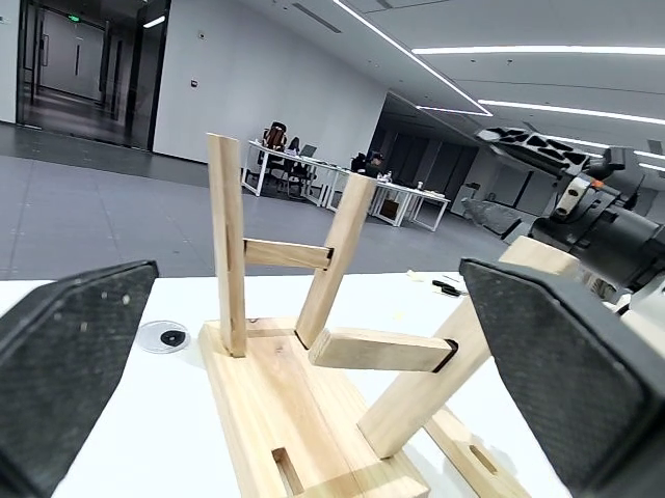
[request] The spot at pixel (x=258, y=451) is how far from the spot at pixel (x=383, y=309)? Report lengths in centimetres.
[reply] 41.2 centimetres
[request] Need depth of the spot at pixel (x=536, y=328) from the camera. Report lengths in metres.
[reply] 0.065 metres
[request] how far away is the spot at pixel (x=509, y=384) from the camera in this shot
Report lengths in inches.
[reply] 3.0 inches
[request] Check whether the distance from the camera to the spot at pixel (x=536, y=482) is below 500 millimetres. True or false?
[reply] true
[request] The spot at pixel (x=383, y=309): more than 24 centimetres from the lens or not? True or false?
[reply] true
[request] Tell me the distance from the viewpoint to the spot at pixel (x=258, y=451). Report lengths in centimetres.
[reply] 23.2 centimetres
